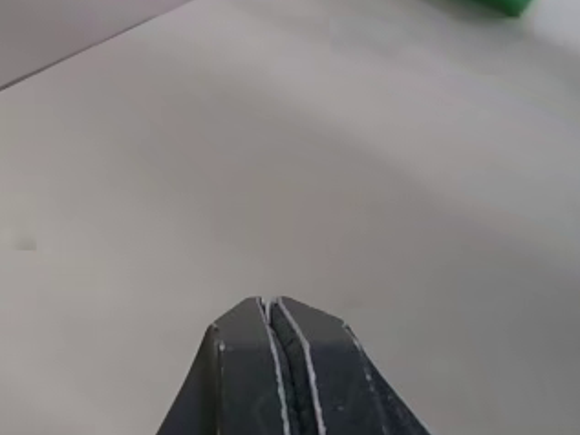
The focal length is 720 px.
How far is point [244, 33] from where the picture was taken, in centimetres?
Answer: 35.2 centimetres
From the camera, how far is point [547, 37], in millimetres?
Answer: 466 millimetres
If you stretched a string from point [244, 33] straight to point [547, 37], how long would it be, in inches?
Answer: 8.4 inches
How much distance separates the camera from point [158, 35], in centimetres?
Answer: 32.8 centimetres
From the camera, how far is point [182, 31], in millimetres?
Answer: 338 millimetres
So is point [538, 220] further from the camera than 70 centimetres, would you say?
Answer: no
